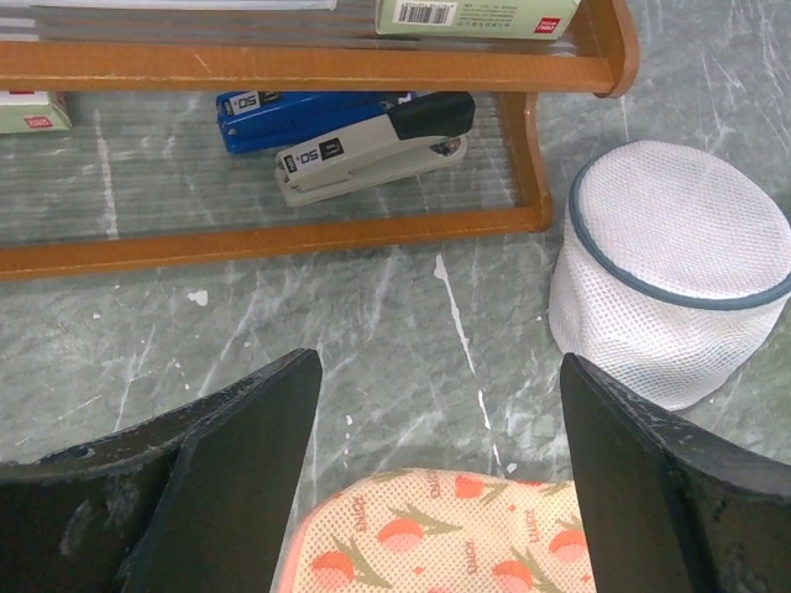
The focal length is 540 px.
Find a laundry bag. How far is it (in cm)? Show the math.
Position in the image: (679, 271)
Opposite edges: (566, 211), (771, 329)
Size in the image = sqrt((771 - 566)^2 + (329 - 211)^2) = 237 px
Real size: about 15.8 cm
Depth = focal length * real size / size in the image = 540 * 15.8 / 237 = 36.0 cm
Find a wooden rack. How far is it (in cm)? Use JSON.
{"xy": [587, 62], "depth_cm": 32.0}
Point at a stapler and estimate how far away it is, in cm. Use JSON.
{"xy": [406, 142], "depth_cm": 37.9}
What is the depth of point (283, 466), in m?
0.122
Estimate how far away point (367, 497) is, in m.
0.331
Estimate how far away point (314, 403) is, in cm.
14.6
